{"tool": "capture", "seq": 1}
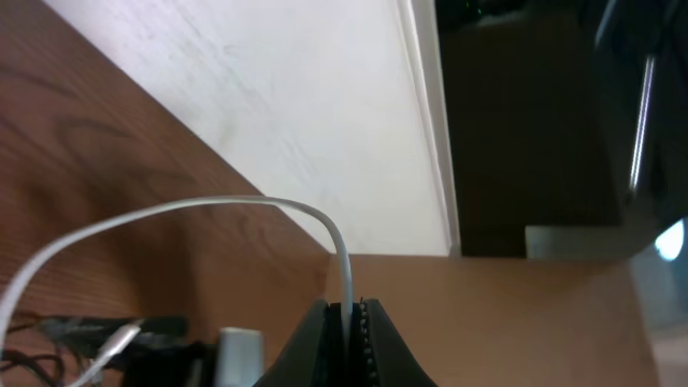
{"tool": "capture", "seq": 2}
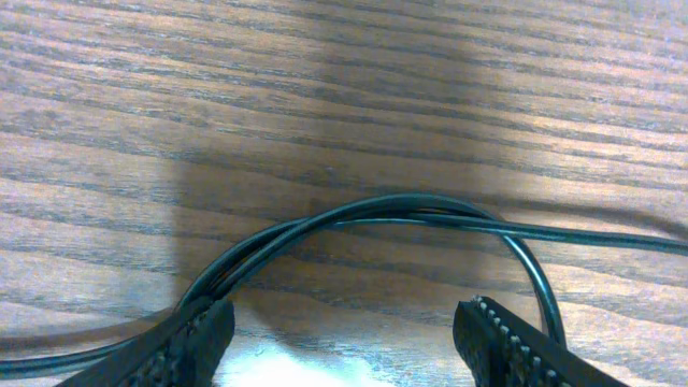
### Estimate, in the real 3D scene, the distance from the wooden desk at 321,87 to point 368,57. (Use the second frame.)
approx. 18 mm

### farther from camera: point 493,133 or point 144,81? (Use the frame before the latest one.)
point 493,133

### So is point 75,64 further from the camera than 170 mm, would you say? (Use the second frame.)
no

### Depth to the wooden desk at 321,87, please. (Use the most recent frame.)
approx. 108 mm

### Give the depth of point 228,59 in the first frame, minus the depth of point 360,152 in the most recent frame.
287 mm

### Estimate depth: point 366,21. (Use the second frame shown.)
approx. 110 mm

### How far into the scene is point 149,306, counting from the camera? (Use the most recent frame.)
approx. 101 mm

